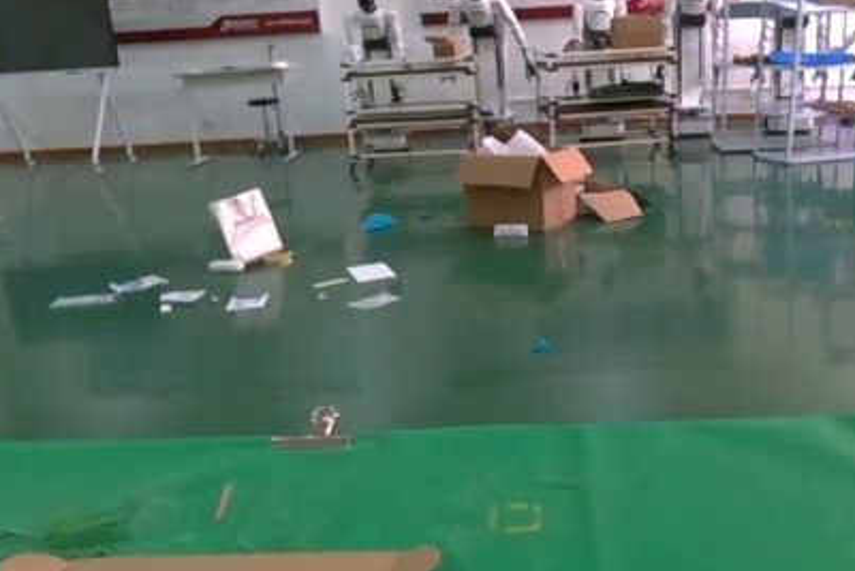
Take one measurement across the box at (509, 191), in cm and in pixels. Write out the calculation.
Real span ~ 58.5 cm
Edge pixels: (465, 194), (576, 189)
Apparent span = sqrt((576 - 465)**2 + (194 - 189)**2) = 111 px
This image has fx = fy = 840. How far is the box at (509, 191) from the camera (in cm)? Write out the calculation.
Distance = focal length * real span / apparent span = 840 * 58.5 / 111 = 442.7 cm
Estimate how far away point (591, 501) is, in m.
0.645
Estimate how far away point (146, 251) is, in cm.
441.9
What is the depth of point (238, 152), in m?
6.753
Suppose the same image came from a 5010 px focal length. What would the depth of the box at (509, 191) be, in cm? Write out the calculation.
Distance = focal length * real span / apparent span = 5010 * 58.5 / 111 = 2640.4 cm
